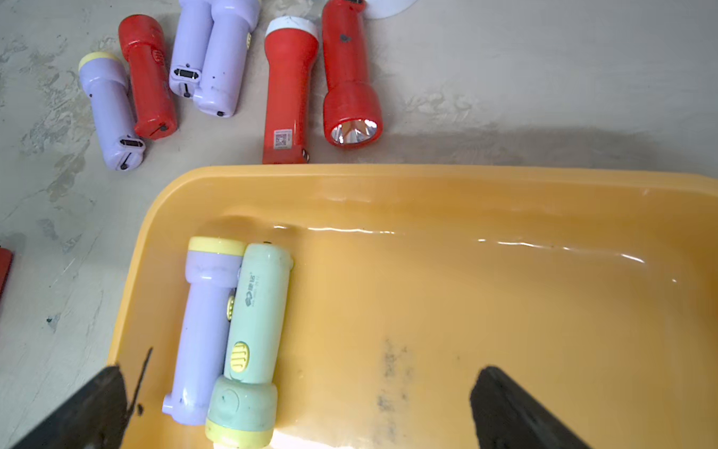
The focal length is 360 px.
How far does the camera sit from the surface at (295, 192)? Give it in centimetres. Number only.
24.5

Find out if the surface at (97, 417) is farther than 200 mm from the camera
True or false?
False.

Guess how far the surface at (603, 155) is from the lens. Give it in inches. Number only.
10.5

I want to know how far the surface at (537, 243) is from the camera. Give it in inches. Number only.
10.2

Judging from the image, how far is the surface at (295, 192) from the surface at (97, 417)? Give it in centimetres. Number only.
17.9

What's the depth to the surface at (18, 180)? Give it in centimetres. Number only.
36.6

